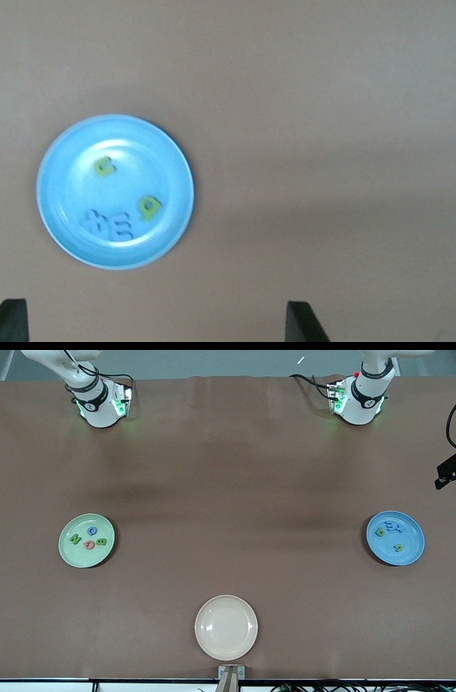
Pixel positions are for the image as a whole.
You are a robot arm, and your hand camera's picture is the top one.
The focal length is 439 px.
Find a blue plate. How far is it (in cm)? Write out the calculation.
Position in the image: (78, 177)
Opposite edges: (36, 192), (194, 192)
Size in pixels = 194 − 36 = 158 px
Actual size ≈ 20.2 cm
Distance from the camera = focal length × actual size / size in pixels = 439 × 20.2 / 158 = 56.1 cm
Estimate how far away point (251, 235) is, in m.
0.594
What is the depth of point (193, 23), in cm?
57.0
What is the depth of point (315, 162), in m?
0.588
